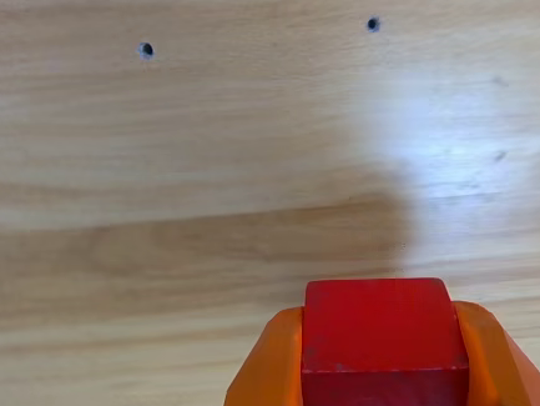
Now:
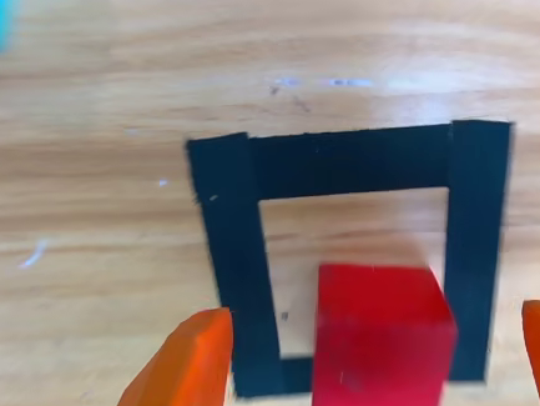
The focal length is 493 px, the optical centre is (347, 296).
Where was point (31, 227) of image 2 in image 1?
out of view
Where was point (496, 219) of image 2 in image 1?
out of view
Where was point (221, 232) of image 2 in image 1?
out of view
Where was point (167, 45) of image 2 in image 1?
out of view
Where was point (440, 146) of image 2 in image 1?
out of view
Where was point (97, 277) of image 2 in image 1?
out of view
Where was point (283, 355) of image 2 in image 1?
out of view
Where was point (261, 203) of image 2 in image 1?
out of view
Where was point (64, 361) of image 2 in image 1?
out of view
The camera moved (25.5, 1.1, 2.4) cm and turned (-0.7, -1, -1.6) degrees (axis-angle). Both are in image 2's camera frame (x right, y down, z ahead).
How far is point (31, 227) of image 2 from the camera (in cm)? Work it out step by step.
Same point in image 1: out of view, so can't triangulate
Depth by eye ≈ 16.3 cm
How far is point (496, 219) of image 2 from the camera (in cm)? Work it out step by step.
Same point in image 1: out of view, so can't triangulate
Depth by eye ≈ 16.7 cm
